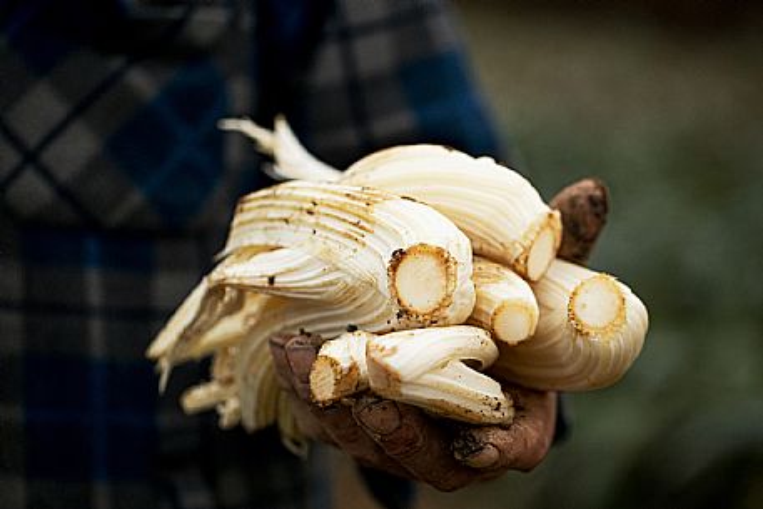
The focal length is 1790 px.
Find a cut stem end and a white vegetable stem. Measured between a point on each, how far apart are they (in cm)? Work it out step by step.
Cut stem end: at (596, 306), depth ≈ 69.1 cm
White vegetable stem: at (443, 187), depth ≈ 70.9 cm
Gap across the image ≈ 7.5 cm
Depth gap = 70.9 − 69.1 = 1.8 cm
Straight-line distance = √(gap across the image² + depth gap²) = √(7.5² + 1.8²) = 7.7 cm
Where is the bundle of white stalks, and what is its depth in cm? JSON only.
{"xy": [398, 289], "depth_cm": 65.7}
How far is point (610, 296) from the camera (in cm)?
69.1
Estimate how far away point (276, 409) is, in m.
0.799
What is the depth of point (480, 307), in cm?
67.8
